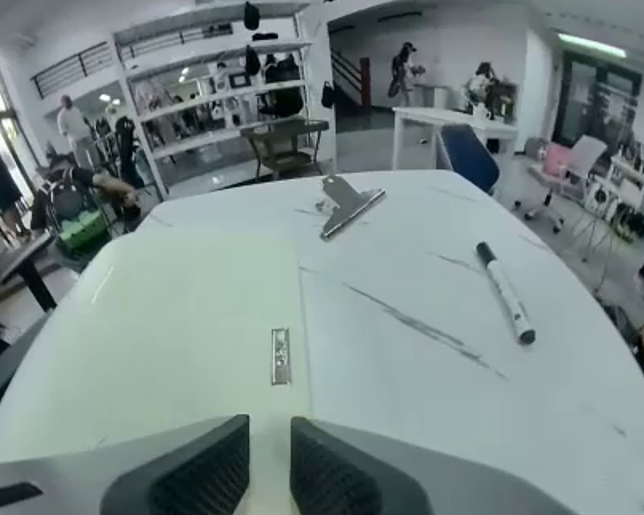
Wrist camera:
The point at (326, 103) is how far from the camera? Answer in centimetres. The depth is 246.9 centimetres.
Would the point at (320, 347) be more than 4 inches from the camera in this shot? yep
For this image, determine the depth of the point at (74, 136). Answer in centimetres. I'd estimate 277.1 centimetres.
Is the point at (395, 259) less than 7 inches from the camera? nope
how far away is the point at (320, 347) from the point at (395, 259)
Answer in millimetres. ~151 millimetres
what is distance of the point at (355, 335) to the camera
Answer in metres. I'd estimate 0.207 metres.
